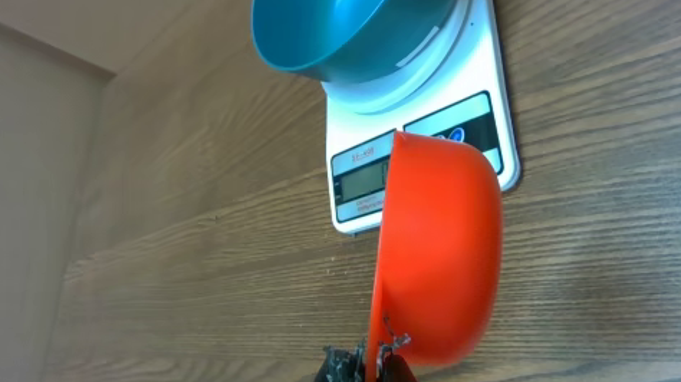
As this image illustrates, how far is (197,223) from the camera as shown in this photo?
22.08 inches

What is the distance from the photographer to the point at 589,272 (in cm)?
23.5

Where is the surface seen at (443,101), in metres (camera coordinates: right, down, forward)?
(0.069, -0.060, 0.309)

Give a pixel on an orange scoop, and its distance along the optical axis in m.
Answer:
[440, 243], 0.096 m

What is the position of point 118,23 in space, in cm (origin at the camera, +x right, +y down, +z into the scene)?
(-36.5, -27.6, 80.8)

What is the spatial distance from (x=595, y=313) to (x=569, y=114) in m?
0.115

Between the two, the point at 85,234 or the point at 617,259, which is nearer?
the point at 617,259

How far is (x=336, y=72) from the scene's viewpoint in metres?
0.297

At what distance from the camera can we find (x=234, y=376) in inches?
17.10

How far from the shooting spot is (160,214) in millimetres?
644

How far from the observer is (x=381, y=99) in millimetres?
331

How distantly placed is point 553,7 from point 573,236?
150mm

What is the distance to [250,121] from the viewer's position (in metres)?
0.532

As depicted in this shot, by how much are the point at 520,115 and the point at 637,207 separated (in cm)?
9.2

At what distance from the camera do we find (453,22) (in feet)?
0.985

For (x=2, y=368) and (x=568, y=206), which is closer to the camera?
(x=568, y=206)

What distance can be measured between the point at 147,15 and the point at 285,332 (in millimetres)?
620

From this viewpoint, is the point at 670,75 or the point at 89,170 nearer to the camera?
the point at 670,75
